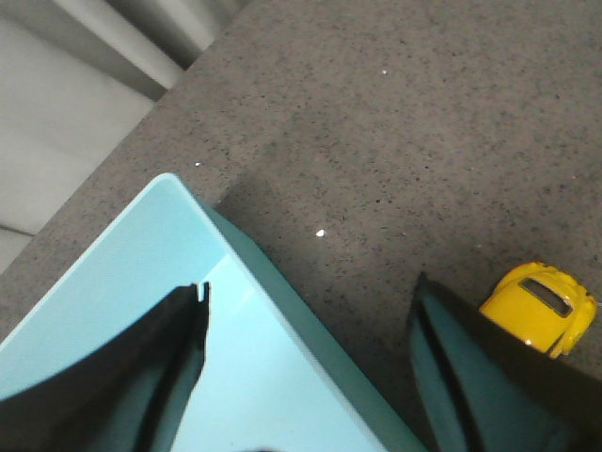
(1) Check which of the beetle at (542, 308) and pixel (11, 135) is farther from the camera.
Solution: pixel (11, 135)
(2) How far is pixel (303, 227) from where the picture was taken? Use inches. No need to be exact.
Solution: 14 inches
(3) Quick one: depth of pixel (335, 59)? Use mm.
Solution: 405 millimeters
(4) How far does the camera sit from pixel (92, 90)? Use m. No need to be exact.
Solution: 0.44 meters
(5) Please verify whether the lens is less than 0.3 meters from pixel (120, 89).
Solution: no
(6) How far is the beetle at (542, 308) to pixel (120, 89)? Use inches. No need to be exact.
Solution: 16 inches
